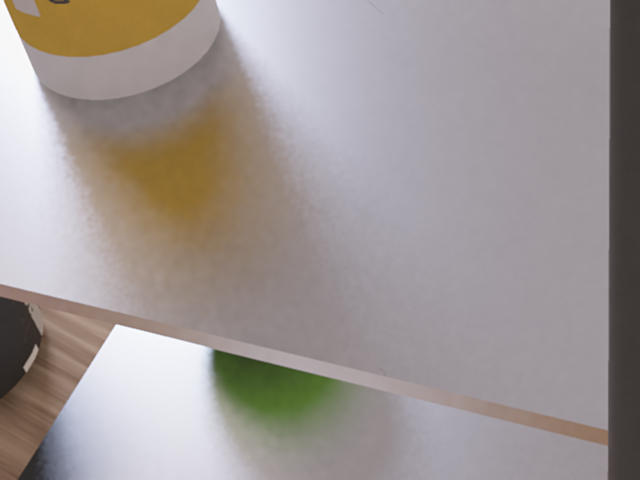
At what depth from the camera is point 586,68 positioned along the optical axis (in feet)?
1.02

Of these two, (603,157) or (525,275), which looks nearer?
(525,275)

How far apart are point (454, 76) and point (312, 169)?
0.05m

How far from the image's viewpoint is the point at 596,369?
0.817 feet

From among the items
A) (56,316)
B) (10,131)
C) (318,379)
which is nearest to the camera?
(10,131)

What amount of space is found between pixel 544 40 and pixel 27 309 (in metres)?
0.24

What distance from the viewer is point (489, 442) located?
0.42m

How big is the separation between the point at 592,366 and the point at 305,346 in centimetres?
6.0

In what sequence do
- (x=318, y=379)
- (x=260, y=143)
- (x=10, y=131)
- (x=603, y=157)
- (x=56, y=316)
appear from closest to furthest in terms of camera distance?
(x=603, y=157)
(x=260, y=143)
(x=10, y=131)
(x=318, y=379)
(x=56, y=316)

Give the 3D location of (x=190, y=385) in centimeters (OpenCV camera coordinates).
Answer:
(-4.8, 5.4, 45.9)

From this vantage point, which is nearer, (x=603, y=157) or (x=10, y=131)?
(x=603, y=157)

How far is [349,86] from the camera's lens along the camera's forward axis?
12.69 inches

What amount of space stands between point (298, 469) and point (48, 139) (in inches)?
6.24

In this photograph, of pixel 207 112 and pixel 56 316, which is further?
pixel 56 316

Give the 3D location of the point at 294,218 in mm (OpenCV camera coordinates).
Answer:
(-6, -5, 293)

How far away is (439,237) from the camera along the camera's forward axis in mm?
281

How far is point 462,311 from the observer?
0.27m

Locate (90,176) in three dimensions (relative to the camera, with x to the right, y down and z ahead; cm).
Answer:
(-5.9, -1.6, 31.5)

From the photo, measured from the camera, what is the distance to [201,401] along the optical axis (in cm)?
45.4

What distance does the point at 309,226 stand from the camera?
0.952 ft

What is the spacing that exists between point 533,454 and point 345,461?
64 millimetres

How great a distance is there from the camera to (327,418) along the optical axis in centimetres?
43.9

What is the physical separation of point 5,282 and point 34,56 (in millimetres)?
73
